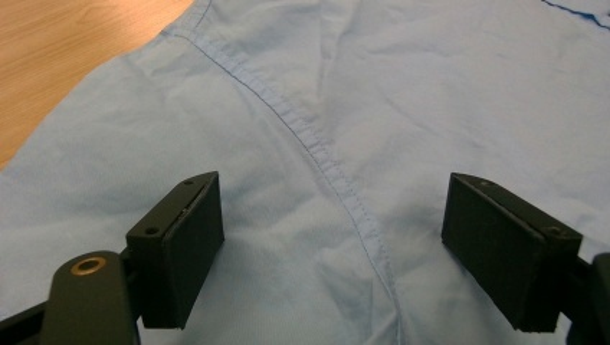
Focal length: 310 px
Quick one: depth of point (171, 269)? No need to be exact. Answer in a sentence.
Answer: I'd estimate 6 cm.
Point (459, 189) to point (20, 295), how far? No need to be exact. Answer in a sentence.
Answer: My estimate is 12 cm.
What's the depth to point (20, 295)? No need to be exact. Tell me briefly.
Answer: About 9 cm.
Need depth of point (117, 32) from the camera. No need to be exact. Answer in a sentence.
Answer: I'd say 16 cm.
How far is point (117, 32) from point (558, 58)? No need to be exact. Tell me briefly.
Answer: Estimated: 21 cm.
Which is farther out, point (462, 35) or point (459, 189)? Tell me briefly.
Answer: Point (462, 35), I'd say.
If I drew a straight line from point (171, 269) to point (430, 194), how long would it be? No need to be exact. Answer in a sentence.
Answer: My estimate is 9 cm.
